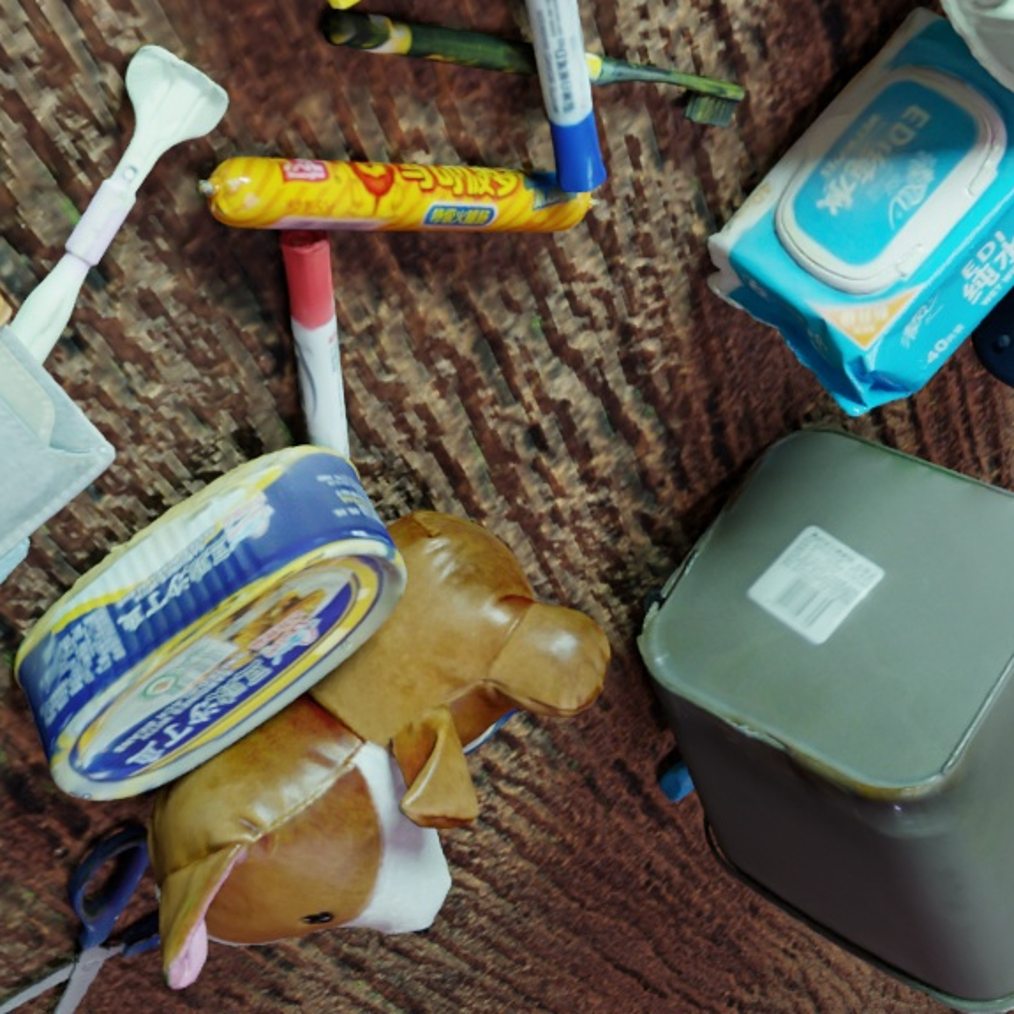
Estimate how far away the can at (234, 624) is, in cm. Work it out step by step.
Edge pixels: (41, 740), (372, 503)
Actual size parallel to the image plane ≈ 14.4 cm
Size in the image = sqrt((372 - 41)^2 + (740 - 503)^2) = 407 px
Focal length ≈ 1620 px
Depth = focal length * actual size / size in the image = 1620 * 14.4 / 407 = 57.3 cm
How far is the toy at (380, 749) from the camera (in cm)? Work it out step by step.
Edge pixels: (521, 566), (170, 986)
Actual size parallel to the image plane ≈ 21.1 cm
Size in the image = sqrt((521 - 170)^2 + (986 - 566)^2) = 547 px
Depth = focal length * actual size / size in the image = 1620 * 21.1 / 547 = 62.5 cm
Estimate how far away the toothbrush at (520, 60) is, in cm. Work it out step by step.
Edge pixels: (317, 18), (738, 108)
Actual size parallel to the image plane ≈ 13.9 cm
Size in the image = sqrt((738 - 317)^2 + (108 - 18)^2) = 431 px
Depth = focal length * actual size / size in the image = 1620 * 13.9 / 431 = 52.2 cm
